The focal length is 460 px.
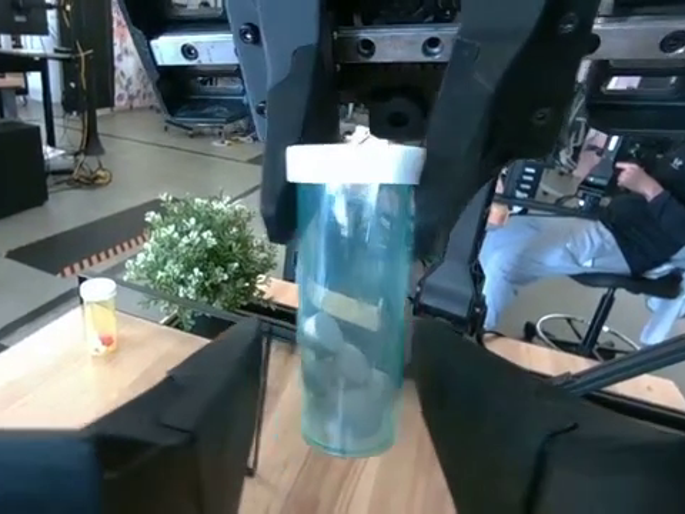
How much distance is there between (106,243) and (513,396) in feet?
10.636

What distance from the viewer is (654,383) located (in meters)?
0.706

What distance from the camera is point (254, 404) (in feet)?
0.306

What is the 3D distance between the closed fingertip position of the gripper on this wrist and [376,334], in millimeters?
8

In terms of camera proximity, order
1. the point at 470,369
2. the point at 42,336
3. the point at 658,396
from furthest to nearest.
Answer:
the point at 658,396, the point at 42,336, the point at 470,369

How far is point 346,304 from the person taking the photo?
0.364 ft

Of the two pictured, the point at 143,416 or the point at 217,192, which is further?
the point at 217,192

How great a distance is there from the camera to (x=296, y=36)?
137 mm

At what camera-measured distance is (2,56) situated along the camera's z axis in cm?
337.8

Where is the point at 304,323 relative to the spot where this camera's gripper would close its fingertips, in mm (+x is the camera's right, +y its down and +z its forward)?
(-11, -3, 7)

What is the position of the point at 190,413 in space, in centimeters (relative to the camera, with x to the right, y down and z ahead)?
(-2.1, 2.1, 6.1)

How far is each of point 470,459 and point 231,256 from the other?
1.625 ft

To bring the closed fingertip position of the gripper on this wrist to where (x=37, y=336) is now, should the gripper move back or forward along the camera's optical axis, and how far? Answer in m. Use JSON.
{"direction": "forward", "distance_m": 0.274}

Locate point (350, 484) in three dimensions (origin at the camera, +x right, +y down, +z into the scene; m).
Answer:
(0.007, 0.234, 0.474)

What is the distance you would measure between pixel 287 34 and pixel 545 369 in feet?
2.164

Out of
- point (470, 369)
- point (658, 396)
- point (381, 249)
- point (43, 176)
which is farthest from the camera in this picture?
point (43, 176)

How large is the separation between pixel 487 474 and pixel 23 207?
383.0 cm

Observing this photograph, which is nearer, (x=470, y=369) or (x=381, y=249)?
(x=470, y=369)

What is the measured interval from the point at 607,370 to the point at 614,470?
616mm

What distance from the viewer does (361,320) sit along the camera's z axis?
0.366ft

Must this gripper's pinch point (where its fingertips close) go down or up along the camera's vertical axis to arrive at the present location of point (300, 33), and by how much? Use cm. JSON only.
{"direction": "up", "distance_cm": 8.6}

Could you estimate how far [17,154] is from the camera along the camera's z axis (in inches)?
117.33

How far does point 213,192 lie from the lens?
13.705ft

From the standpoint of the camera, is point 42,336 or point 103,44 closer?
point 42,336

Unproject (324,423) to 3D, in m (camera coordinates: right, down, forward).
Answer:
(-0.005, 0.041, 0.114)

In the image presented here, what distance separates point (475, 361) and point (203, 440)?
0.159 feet

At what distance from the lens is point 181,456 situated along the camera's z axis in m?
0.052
